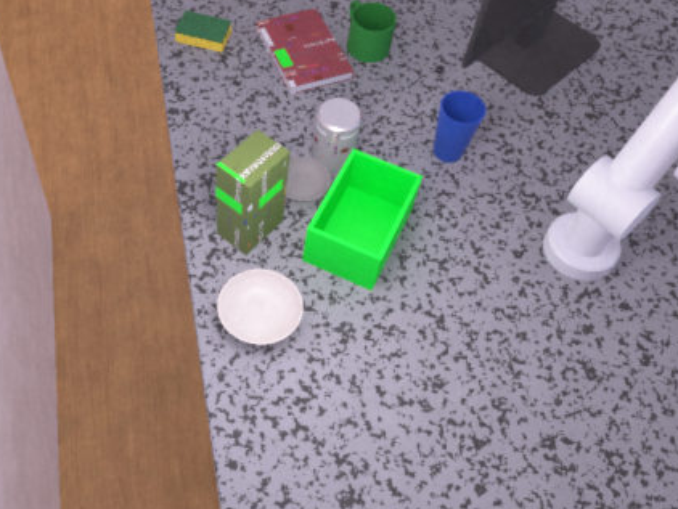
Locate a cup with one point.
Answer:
[452, 132]

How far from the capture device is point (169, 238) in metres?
2.312

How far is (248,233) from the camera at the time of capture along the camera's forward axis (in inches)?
49.29

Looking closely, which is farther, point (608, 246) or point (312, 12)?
point (312, 12)

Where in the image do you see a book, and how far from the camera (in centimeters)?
[304,50], 154.1 centimeters

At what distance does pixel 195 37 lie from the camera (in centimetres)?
152.5

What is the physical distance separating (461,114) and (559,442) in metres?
0.560

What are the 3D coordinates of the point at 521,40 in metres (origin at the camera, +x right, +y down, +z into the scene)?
(0.344, -0.408, 1.609)

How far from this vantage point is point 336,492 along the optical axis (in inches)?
44.03

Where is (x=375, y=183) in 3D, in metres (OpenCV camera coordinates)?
(0.058, -0.117, 1.366)

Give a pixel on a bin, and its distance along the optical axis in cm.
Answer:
[360, 219], 136.4 cm

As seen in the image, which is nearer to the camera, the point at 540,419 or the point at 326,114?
the point at 540,419

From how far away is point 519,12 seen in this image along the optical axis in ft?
4.695

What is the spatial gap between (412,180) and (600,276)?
33.0 centimetres

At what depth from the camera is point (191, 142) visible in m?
1.416

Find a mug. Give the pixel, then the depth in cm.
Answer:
[370,42], 152.5 cm

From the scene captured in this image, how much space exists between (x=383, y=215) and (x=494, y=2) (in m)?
0.377

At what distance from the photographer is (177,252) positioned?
2.289 m

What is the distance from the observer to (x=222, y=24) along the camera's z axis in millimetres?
1542

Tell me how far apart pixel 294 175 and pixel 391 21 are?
384 millimetres
